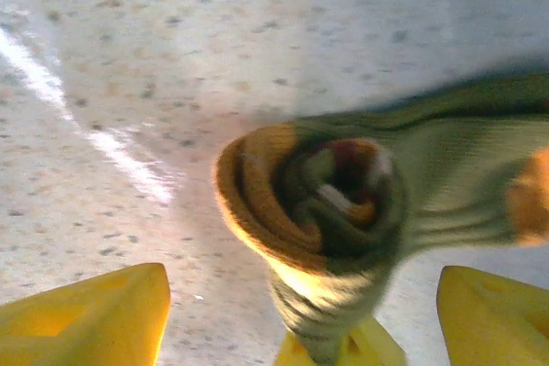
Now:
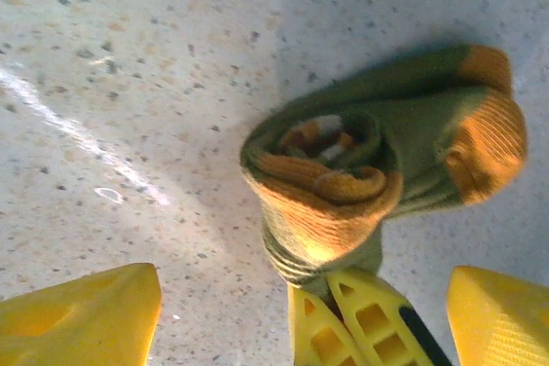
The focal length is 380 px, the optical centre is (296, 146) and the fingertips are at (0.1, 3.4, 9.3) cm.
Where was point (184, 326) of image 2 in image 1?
[204, 309]
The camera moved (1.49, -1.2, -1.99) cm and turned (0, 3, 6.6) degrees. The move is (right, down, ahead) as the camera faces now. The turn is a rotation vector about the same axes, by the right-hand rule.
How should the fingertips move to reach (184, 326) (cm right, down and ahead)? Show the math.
In image 1: (204, 309)
Lens distortion: small, but the point shifts too little to triangulate reliably
Estimated depth ≈ 19.2 cm
Right of the camera = (x - centre x) × depth / focal length = (184 - 296) × 19.2 / 380 = -5.7 cm
Down from the camera = (y - centre y) × depth / focal length = (326 - 146) × 19.2 / 380 = 9.1 cm
Offset = (right, down, depth) - fingertips = (-5.7, 9.1, 19.2) - (0.1, 3.4, 9.3) = (-5.8, 5.7, 9.9) cm
Is that point where the fingertips would close? no
